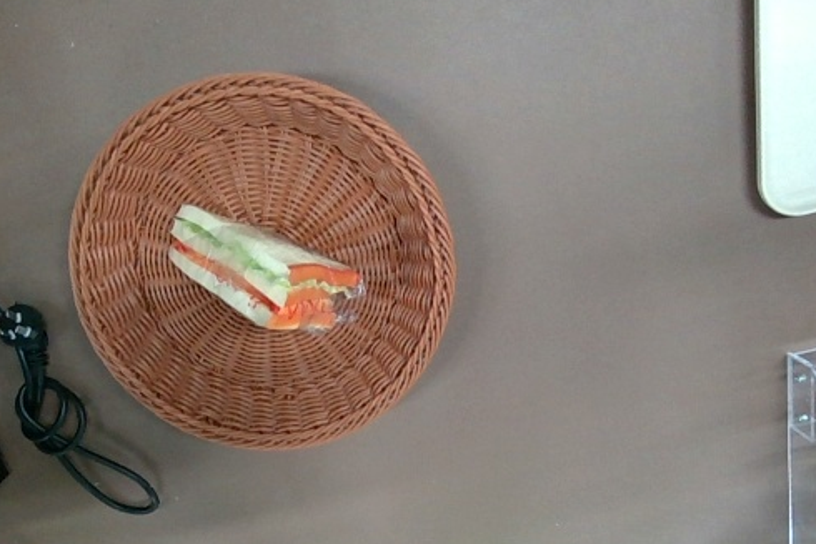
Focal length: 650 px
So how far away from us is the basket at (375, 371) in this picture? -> approximately 538 mm
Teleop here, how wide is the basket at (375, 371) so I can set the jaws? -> approximately 292 mm
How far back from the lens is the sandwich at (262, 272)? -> approximately 427 mm
